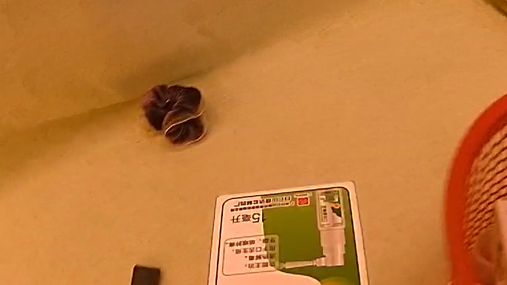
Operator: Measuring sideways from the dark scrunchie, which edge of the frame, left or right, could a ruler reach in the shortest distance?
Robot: left
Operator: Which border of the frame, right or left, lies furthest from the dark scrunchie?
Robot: right
